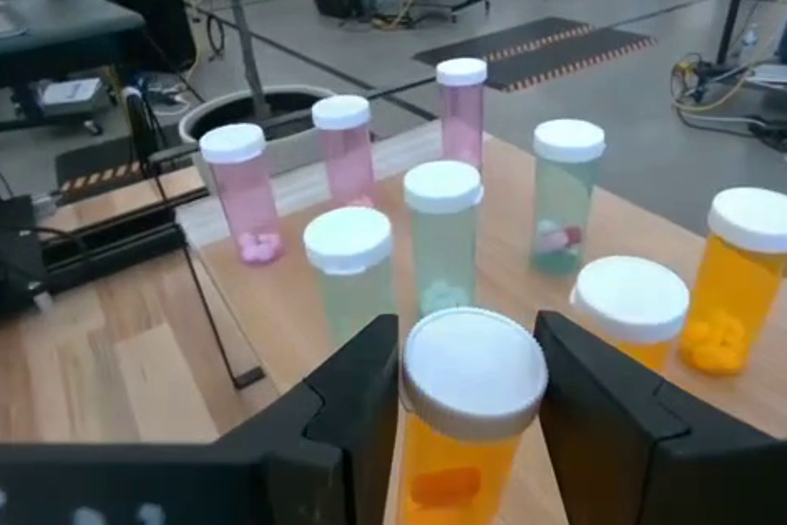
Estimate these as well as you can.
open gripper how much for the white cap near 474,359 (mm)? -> 24 mm.
